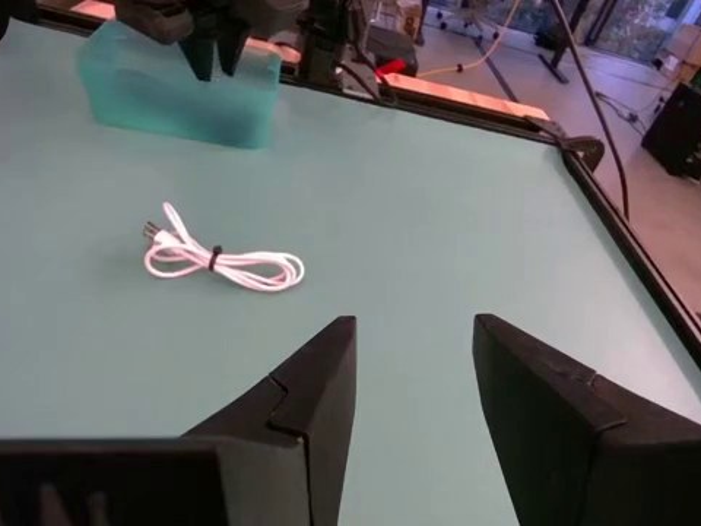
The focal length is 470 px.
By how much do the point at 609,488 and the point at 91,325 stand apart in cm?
32.0

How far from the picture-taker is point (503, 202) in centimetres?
53.0

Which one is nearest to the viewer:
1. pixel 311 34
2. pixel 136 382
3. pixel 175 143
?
pixel 136 382

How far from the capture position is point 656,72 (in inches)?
165.80

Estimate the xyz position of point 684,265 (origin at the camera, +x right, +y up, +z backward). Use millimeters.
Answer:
(1595, -10, -2156)

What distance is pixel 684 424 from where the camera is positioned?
60 mm

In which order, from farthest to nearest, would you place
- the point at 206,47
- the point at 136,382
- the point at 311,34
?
the point at 311,34, the point at 206,47, the point at 136,382

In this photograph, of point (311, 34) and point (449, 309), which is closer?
point (449, 309)

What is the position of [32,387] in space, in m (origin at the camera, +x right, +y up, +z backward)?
(-0.174, -0.069, -0.272)

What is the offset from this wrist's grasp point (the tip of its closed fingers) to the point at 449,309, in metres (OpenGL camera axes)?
(0.063, -0.020, -0.275)

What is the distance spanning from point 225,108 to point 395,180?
7.35 inches

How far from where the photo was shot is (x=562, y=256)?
47.4cm

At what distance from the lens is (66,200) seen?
0.39 m

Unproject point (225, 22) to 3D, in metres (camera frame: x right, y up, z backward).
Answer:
(-0.115, 0.222, -0.443)

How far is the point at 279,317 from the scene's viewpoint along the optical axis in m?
0.34

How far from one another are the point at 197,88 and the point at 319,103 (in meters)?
0.19

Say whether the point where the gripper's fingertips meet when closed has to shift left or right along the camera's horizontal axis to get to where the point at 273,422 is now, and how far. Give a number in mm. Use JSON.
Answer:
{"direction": "left", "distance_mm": 27}

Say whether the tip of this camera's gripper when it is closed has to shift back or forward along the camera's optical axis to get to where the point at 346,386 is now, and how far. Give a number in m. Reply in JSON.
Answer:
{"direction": "back", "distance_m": 0.025}

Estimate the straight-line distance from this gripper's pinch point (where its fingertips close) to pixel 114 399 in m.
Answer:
0.23

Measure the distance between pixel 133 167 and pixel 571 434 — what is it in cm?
45.1

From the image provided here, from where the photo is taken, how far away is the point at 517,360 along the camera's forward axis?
81 millimetres

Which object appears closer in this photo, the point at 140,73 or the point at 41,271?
the point at 41,271

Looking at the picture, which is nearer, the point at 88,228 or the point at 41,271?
the point at 41,271

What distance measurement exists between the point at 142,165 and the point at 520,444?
1.442 feet

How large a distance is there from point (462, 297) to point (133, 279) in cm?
25.3

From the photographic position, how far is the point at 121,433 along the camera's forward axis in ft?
0.86

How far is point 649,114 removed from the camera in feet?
11.80
